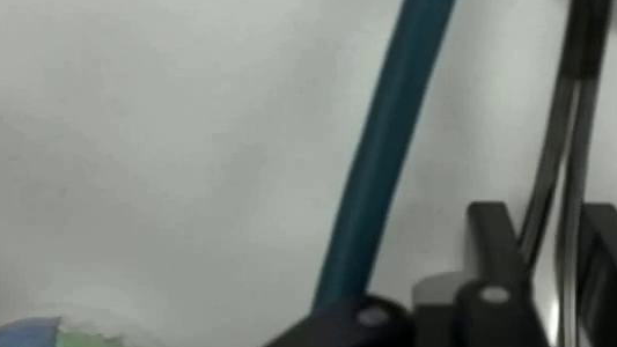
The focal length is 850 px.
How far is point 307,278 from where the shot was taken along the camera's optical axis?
0.625 ft

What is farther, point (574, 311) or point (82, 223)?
point (82, 223)

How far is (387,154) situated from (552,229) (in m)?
0.054

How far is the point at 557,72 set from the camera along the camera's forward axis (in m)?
0.166

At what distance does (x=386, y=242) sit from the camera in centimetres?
18.6

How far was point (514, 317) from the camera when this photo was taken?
118mm

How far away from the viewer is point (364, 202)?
0.144m

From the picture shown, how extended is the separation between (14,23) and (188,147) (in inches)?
1.70

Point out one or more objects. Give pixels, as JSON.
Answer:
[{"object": "blue cable", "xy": [426, 8]}]

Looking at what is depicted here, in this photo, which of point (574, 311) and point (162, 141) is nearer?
point (574, 311)

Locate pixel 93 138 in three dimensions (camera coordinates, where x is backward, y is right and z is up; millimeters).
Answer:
(-187, -46, 8)

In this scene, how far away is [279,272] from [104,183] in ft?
0.140

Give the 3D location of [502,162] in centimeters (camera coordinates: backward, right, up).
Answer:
(-17.7, 4.1, 0.2)

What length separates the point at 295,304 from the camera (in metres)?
0.193

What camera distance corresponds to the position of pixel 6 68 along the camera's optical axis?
0.607ft

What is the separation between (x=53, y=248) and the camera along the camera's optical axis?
19.6 centimetres

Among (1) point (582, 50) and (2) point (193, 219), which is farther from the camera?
(2) point (193, 219)
